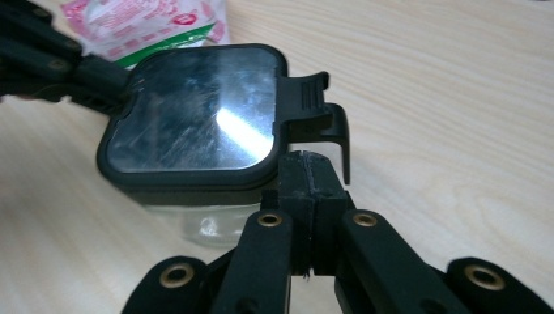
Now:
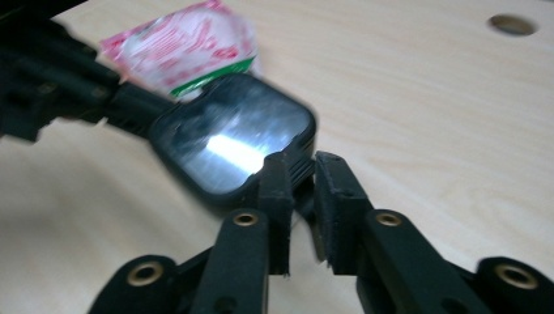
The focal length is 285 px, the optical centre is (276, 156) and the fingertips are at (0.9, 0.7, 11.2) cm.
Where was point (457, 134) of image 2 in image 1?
[450, 118]
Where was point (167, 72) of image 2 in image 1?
[121, 40]
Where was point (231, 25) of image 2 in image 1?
out of view
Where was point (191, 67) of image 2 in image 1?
[145, 34]
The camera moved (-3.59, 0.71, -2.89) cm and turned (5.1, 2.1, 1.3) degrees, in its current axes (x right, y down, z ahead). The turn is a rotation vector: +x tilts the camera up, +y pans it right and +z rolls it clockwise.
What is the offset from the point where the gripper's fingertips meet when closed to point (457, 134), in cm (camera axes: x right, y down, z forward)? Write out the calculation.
Match in image 1: (450, 118)
Lens distortion: small
Corrected for the turn = (450, 118) rotated by (-5.1, -2.1, -1.3) degrees = (434, 140)
Shift in x = 434 - 457 = -23 px
Pixels from centre = 434 - 276 = 158 px
Depth = (focal length · move right - pixels from centre · move ahead) / shift = (285 · (-3.59) - 158 · (-2.89)) / (-23) = (-1023.15 - (-456.62)) / (-23) = -566.53 / (-23) = 24.6 cm
Right of the camera ≈ 15.8 cm
Down from the camera ≈ -2.0 cm
Offset = (right, down, depth) - fingertips = (15.8, -2.0, 24.6) - (0.9, 0.7, 11.2) = (14.9, -2.7, 13.4) cm
Between the fingers? no
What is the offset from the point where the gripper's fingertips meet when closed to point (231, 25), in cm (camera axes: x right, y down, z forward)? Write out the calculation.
Match in image 1: out of view, so can't triangulate
Estimated depth ≈ 27.6 cm
Right of the camera = (x - centre x) · depth / focal length = (231 - 276) · 27.6 / 285 = -4.4 cm
Down from the camera = (y - centre y) · depth / focal length = (25 - 156) · 27.6 / 285 = -12.7 cm
Offset = (right, down, depth) - fingertips = (-4.4, -12.7, 27.6) - (0.9, 0.7, 11.2) = (-5.3, -13.4, 16.4) cm
Between the fingers? no
